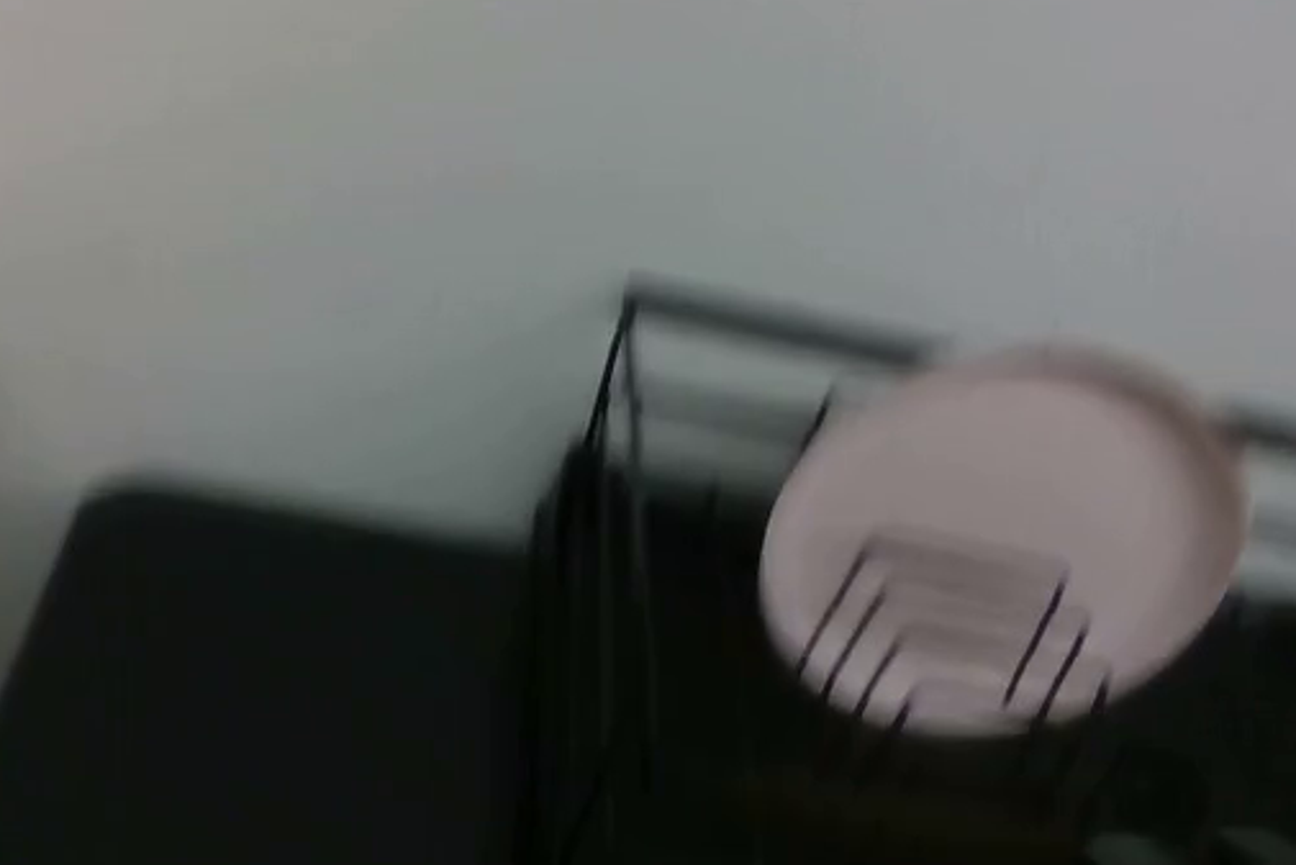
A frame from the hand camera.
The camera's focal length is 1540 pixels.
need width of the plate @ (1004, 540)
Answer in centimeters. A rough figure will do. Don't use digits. nineteen centimetres
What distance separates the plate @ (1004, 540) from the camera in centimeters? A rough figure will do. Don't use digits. sixty-three centimetres
